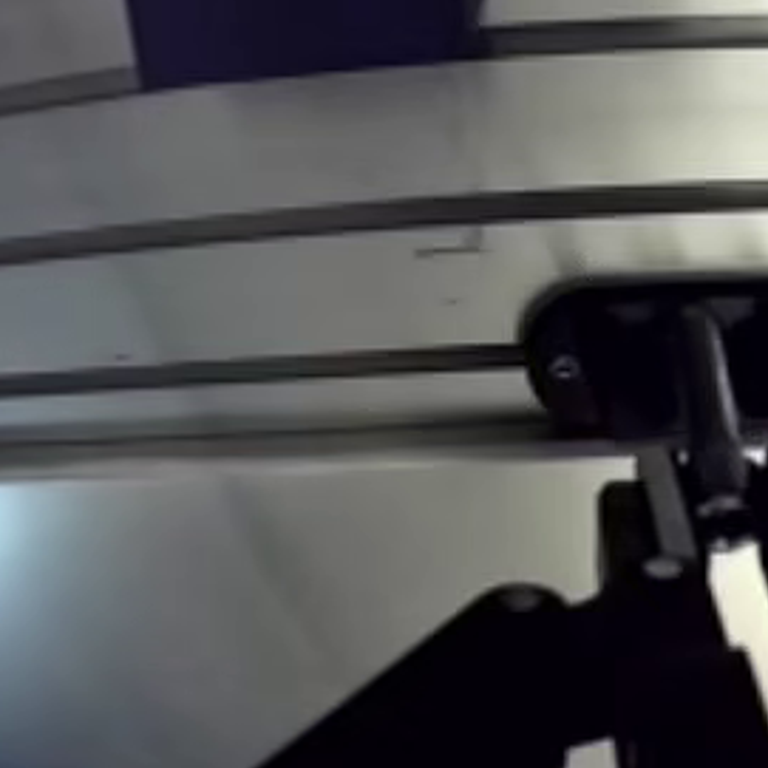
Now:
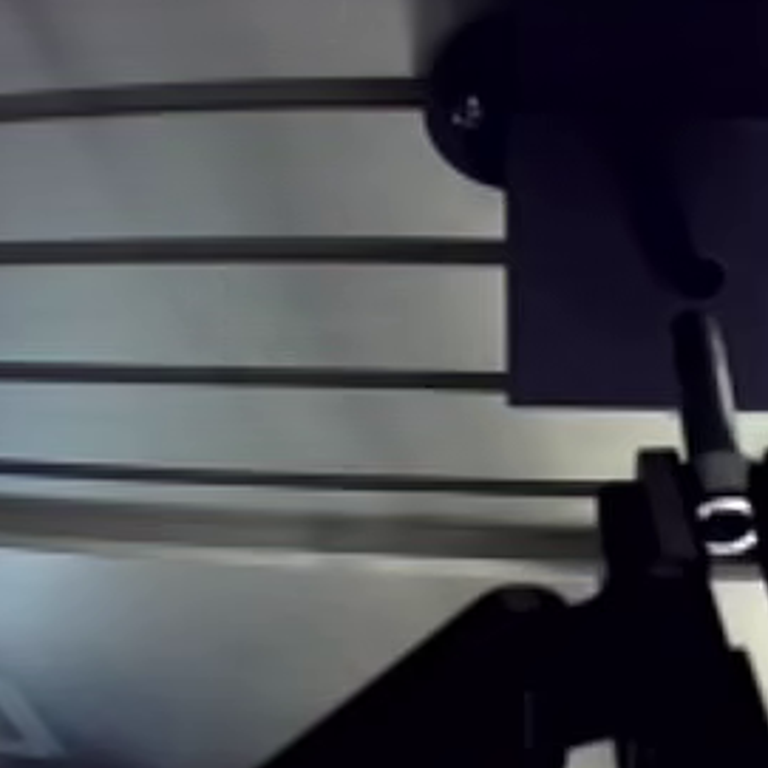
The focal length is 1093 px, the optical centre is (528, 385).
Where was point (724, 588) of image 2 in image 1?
[543, 481]
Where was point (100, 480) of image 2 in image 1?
out of view
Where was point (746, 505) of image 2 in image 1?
on the gripper
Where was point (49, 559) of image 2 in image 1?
out of view
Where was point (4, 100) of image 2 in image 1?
out of view
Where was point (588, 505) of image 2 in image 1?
[381, 388]
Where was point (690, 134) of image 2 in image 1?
out of view
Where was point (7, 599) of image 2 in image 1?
out of view
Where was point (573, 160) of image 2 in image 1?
out of view
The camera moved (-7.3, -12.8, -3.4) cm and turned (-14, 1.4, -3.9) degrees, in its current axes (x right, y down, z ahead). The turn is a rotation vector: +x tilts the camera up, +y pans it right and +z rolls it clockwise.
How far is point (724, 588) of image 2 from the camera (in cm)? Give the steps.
Match in image 1: (543, 481)
Lens distortion: small
Without the rotation = (543, 481) rotated by (14, -1.4, 3.9) degrees = (519, 212)
Disparity in y = 212 - 588 = -376 px
Pixels from centre = 212 - 385 = -173 px
Depth = (focal length * move down - pixels from centre * move ahead) / disparity = (1093 * (-12.8) - (-173) * (-3.4)) / (-376) = (-13990.4 - 588.2) / (-376) = -14578.6 / (-376) = 38.8 cm
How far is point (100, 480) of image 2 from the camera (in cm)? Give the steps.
Match in image 1: out of view, so can't triangulate
Depth by eye ≈ 37.0 cm
